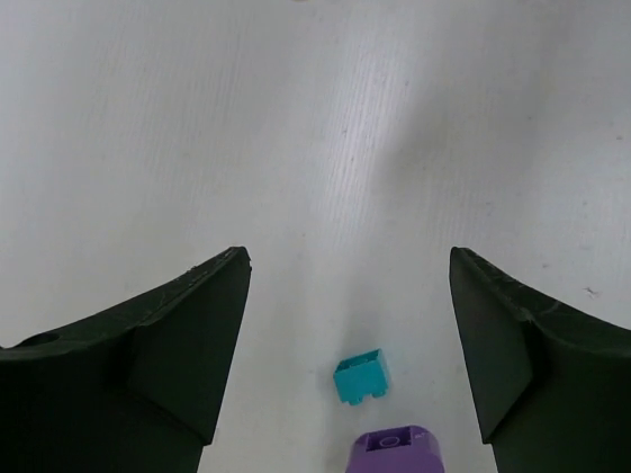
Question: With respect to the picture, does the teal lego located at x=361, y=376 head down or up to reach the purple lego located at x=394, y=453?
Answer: down

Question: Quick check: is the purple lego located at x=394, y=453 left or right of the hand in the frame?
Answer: right

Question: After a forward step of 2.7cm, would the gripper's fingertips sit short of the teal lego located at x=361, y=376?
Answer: no

